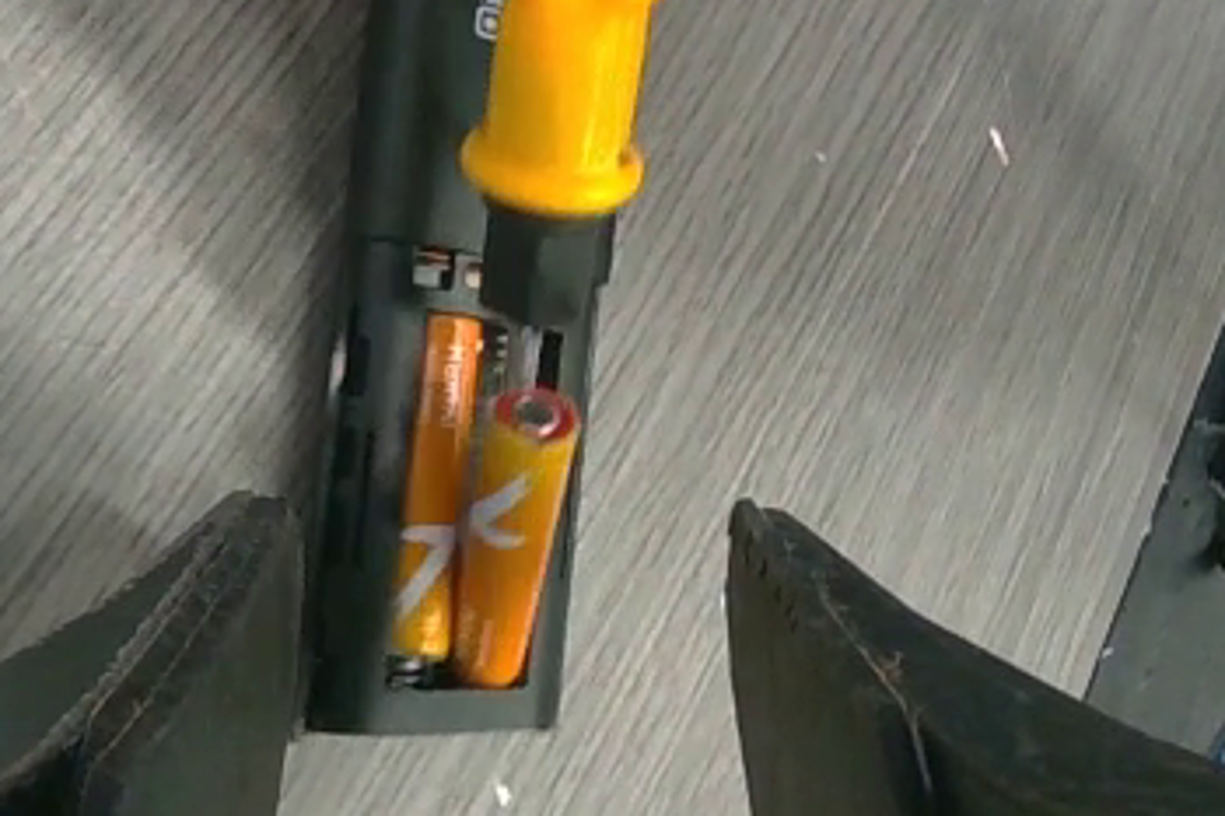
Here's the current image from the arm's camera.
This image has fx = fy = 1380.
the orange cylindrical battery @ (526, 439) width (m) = 0.01
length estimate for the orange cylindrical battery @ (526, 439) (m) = 0.04
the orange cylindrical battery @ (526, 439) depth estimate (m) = 0.16
